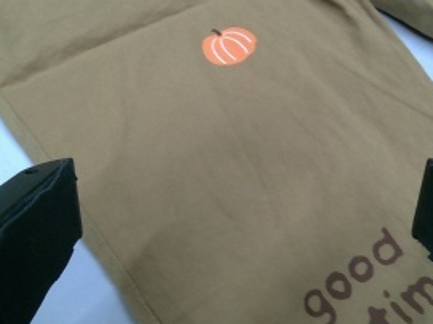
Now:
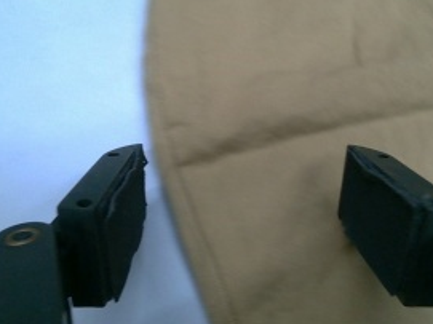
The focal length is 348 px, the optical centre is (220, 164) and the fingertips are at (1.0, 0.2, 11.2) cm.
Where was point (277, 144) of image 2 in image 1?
[70, 59]
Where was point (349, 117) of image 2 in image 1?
[117, 30]
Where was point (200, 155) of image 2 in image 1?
[13, 77]
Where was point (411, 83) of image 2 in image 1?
out of view
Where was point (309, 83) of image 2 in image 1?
[89, 14]
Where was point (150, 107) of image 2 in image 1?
out of view
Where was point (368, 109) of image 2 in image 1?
[130, 22]
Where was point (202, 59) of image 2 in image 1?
[6, 18]
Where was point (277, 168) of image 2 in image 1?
[74, 72]
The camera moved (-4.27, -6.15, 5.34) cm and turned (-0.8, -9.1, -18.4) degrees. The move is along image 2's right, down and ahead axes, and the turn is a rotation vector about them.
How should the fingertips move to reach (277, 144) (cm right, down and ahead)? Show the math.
In image 1: (70, 59)
Lens distortion: small
Corrected for the turn = (70, 59) rotated by (0.8, 9.1, 18.4) degrees = (169, 27)
Parallax in y = 27 − 144 = -117 px
Pixels from centre = 27 − 164 = -137 px
Depth = (focal length × move down − pixels from centre × move ahead) ÷ parallax = (348 × (-6.15) − (-137) × 5.34) ÷ (-117) = (-2140.2 − (-731.58)) ÷ (-117) = -1408.62 ÷ (-117) = 12.0 cm
Right of the camera = (x − centre x) × depth ÷ focal length = (277 − 220) × 12.0 ÷ 348 = 2.0 cm
Down from the camera = (y − centre y) × depth ÷ focal length = (144 − 164) × 12.0 ÷ 348 = -0.7 cm
From the fingertips = (right, down, depth) − fingertips = (2.0, -0.7, 12.0) − (1.0, 0.2, 11.2) = (1.0, -0.9, 0.8) cm
If I closed now, would that point be between the fingertips? maybe
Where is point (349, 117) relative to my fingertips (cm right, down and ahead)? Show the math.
In image 1: (117, 30)
Lens distortion: small
Corrected for the turn = (117, 30) rotated by (0.8, 9.1, 18.4) degrees = (220, 11)
Parallax in x = 220 − 349 = -129 px
Pixels from centre = 220 − 220 = 0 px
Depth = (focal length × move right − pixels from centre × move ahead) ÷ parallax = (348 × (-4.27) − 0 × 5.34) ÷ (-129) = (-1485.96 − 0) ÷ (-129) = -1485.96 ÷ (-129) = 11.5 cm
Right of the camera = (x − centre x) × depth ÷ focal length = (349 − 220) × 11.5 ÷ 348 = 4.3 cm
Down from the camera = (y − centre y) × depth ÷ focal length = (117 − 164) × 11.5 ÷ 348 = -1.6 cm
From the fingertips = (right, down, depth) − fingertips = (4.3, -1.6, 11.5) − (1.0, 0.2, 11.2) = (3.3, -1.8, 0.3) cm
If I closed now, would that point be between the fingertips? maybe
